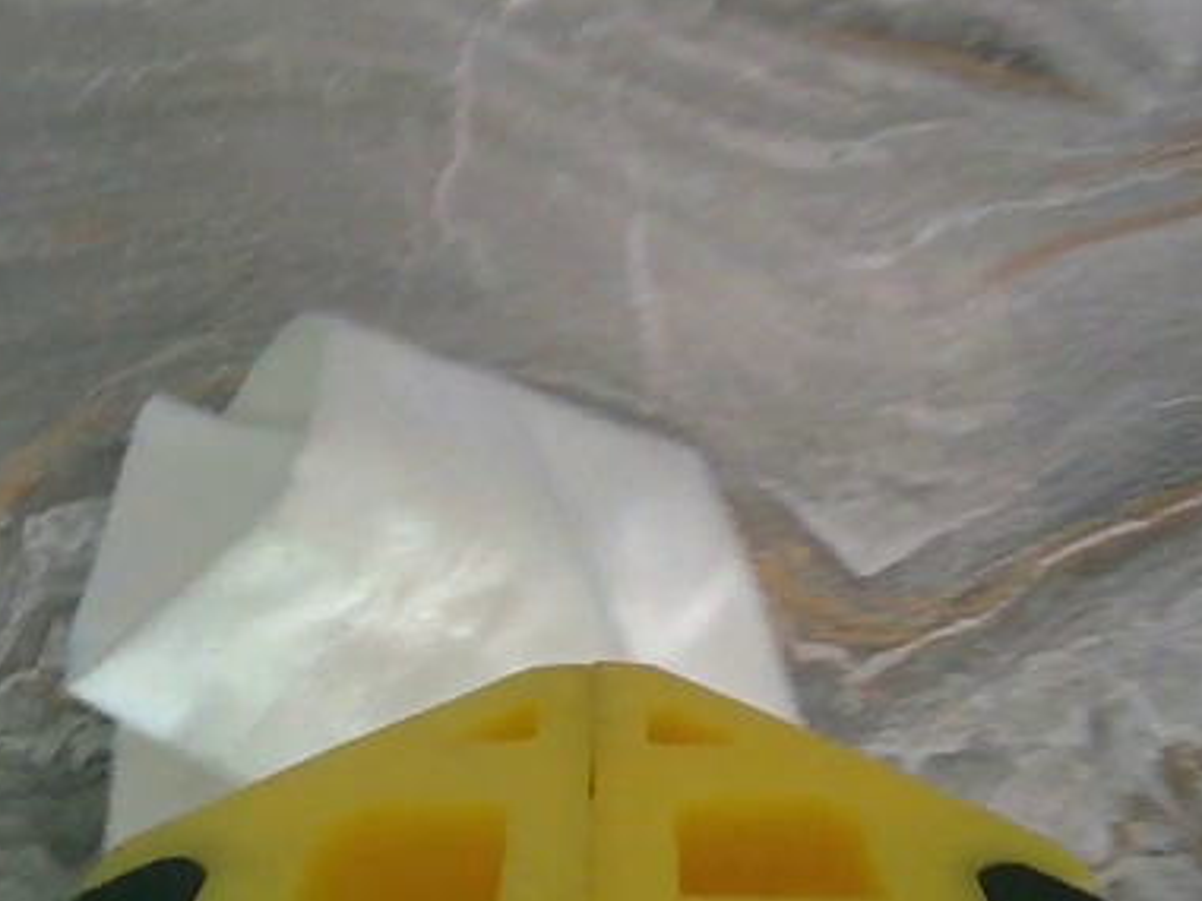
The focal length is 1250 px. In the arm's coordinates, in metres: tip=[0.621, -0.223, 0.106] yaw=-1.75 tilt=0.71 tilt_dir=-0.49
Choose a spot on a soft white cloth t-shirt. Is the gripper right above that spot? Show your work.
Soft white cloth t-shirt: pixel (393, 570)
Going straight down, the gripper lands at: (447, 658)
Gap right in the picture ≈ -0.011 m
Gap up in the picture ≈ 0.012 m
Picture right, in the arm's axes = (cos(yaw), sin(yaw)) = (cos(-1.75), sin(-1.75)) = (-0.178, -0.984)
Picture up, in the arm's axes = (-sin(yaw), cos(yaw)) = (0.984, -0.178)
Move = gap right × picture right + gap up × picture up = -0.011 × (-0.178, -0.984) + 0.012 × (0.984, -0.178) = (0.014, 0.009) m
Target = tip + move = (0.621, -0.223) + (0.014, 0.009) = (0.635, -0.214) m
Length of the move = √(0.014² + 0.009²) = 0.017 m
Lined up (within 0.02 m)? 0.017 < 0.02, so yes
